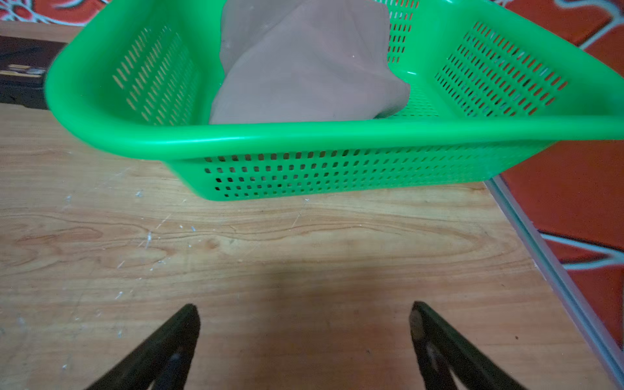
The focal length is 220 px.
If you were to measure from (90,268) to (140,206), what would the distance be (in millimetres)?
50

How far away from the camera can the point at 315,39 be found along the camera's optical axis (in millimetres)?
211

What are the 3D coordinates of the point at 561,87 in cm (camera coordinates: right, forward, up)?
(23.3, 19.8, 8.7)

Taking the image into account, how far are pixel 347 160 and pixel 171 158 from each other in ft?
0.342

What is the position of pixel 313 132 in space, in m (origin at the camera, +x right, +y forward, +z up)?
(0.004, 0.109, 0.027)

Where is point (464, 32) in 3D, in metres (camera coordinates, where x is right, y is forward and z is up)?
(0.203, 0.278, 0.187)

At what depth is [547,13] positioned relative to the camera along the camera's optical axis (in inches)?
9.61

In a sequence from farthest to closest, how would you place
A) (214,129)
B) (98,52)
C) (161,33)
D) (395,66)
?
(395,66)
(161,33)
(98,52)
(214,129)

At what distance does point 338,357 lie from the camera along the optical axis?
138 mm

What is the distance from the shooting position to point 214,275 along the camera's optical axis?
0.518 ft

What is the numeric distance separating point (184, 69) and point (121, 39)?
0.079 m

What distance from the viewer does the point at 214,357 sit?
132 millimetres

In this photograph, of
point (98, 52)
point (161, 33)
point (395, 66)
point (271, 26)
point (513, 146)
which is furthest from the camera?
point (395, 66)

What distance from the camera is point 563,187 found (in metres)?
0.225

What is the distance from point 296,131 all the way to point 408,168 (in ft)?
0.361

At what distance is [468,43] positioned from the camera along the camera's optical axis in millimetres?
273

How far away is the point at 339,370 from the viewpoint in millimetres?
134

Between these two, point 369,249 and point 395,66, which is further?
point 395,66

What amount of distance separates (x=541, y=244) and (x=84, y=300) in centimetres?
40.4

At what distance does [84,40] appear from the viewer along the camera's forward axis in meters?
0.129

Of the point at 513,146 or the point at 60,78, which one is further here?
the point at 513,146

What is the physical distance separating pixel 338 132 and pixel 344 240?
0.099m
